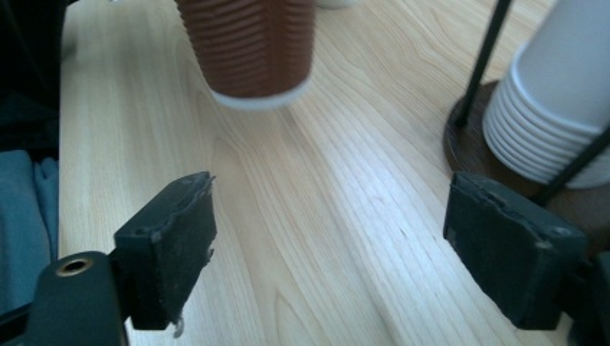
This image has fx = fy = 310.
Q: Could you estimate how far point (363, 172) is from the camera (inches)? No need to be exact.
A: The distance from the camera to point (363, 172) is 8 inches.
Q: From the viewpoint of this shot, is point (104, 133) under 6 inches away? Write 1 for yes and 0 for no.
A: 0
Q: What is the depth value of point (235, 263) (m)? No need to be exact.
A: The camera is separated from point (235, 263) by 0.19 meters.
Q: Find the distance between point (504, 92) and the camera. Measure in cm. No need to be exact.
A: From the lens, point (504, 92) is about 17 centimeters away.
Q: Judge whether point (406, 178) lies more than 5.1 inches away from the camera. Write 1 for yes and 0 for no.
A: 1
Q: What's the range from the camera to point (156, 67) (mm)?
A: Point (156, 67) has a depth from the camera of 301 millimeters.
